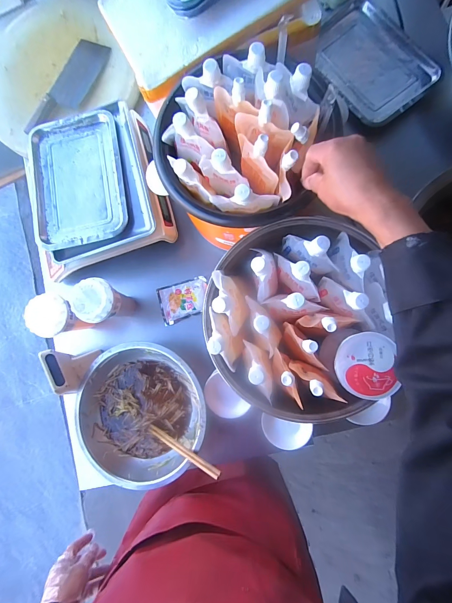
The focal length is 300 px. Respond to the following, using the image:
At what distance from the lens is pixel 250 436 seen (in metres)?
0.665

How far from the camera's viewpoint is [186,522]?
1.483ft

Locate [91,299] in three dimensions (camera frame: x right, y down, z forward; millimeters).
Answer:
(-259, -4, 577)

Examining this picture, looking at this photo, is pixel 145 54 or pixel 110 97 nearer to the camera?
pixel 145 54

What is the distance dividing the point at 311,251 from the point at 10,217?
1.654 meters

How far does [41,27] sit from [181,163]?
0.707m

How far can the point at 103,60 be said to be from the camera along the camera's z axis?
0.721 m

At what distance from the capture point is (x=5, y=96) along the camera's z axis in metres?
0.732

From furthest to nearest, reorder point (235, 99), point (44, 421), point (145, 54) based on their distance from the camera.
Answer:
point (44, 421), point (145, 54), point (235, 99)

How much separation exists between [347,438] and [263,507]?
799 mm

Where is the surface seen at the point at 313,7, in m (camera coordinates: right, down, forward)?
(0.145, -0.485, 0.494)

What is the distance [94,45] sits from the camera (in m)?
0.729

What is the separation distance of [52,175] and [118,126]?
0.574ft

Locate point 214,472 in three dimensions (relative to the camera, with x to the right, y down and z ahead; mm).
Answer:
(-20, 298, 521)

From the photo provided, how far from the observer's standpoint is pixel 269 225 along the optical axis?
49.1cm

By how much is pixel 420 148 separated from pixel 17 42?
101.5 cm

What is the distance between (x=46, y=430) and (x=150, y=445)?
3.605 feet

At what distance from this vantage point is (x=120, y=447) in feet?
2.097

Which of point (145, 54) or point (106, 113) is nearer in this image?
point (145, 54)

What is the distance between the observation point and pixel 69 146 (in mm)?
653

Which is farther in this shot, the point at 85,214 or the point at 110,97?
the point at 110,97

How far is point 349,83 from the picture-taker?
682 mm

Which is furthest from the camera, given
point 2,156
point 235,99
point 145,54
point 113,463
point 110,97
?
point 2,156
